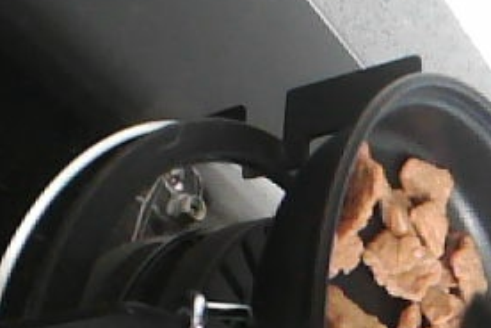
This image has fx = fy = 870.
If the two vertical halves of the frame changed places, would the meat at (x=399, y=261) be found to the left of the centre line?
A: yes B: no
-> A
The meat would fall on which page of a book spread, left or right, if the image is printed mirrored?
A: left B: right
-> A
